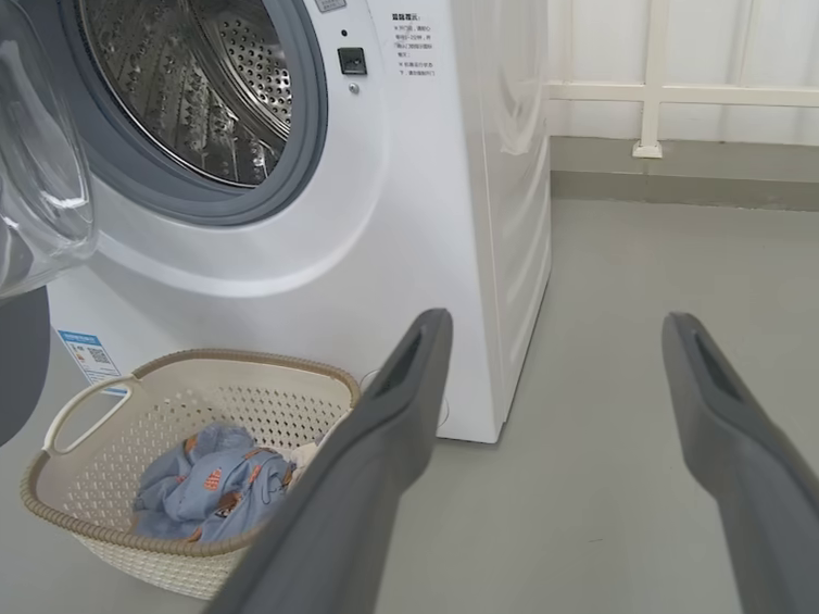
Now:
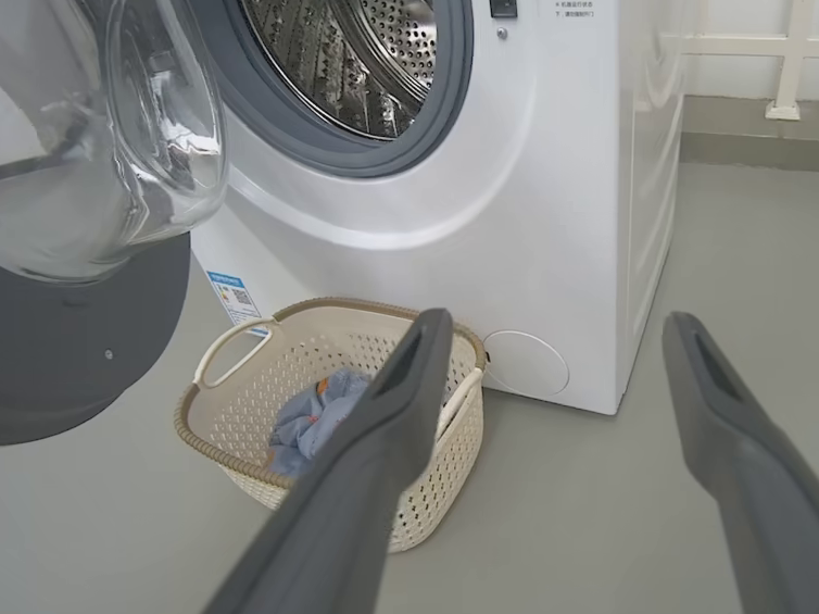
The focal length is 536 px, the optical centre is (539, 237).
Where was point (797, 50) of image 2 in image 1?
[655, 96]
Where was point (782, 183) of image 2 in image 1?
[651, 214]
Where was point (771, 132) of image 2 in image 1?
[637, 169]
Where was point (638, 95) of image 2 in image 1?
[490, 142]
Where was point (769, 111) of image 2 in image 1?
[635, 150]
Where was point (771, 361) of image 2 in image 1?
[638, 378]
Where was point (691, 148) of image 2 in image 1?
[562, 185]
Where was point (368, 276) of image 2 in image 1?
[237, 325]
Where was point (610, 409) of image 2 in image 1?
[492, 438]
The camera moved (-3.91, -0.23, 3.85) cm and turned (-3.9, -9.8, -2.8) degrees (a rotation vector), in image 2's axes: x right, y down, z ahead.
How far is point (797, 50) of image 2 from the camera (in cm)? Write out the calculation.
Match in image 1: (655, 96)
Lens distortion: small
Corrected for the turn = (655, 96) rotated by (3.9, 9.8, 2.8) degrees = (768, 56)
Shift in x = 768 - 797 = -29 px
Pixels from centre = 768 - 539 = 229 px
Depth = (focal length * move right - pixels from centre * move ahead) / shift = (536 * (-3.91) - 229 * 3.85) / (-29) = (-2095.76 - 881.65) / (-29) = -2977.41 / (-29) = 102.7 cm
